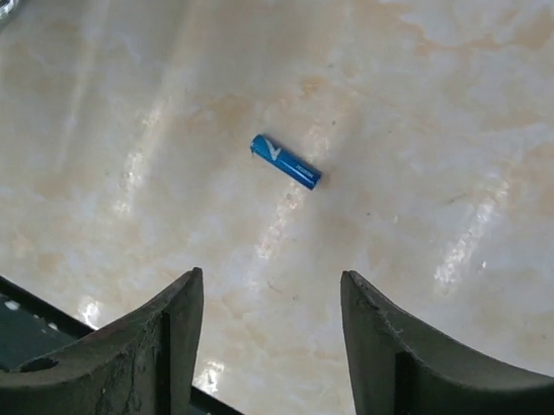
<question>Estimate depth: pixel column 60, row 149.</question>
<answer>Around 28.2 centimeters.</answer>
<question>How far does pixel column 52, row 245 sit from pixel column 497, row 203?</question>
<answer>Best guess: 27.9 centimeters.</answer>
<question>Compared with pixel column 52, row 245, is pixel column 445, row 216 farther from the camera? Write 1 for yes and 0 for no.</question>
<answer>0</answer>
<question>what is distance of pixel column 538, row 92 to the camera</question>
<answer>About 21.5 centimeters.</answer>
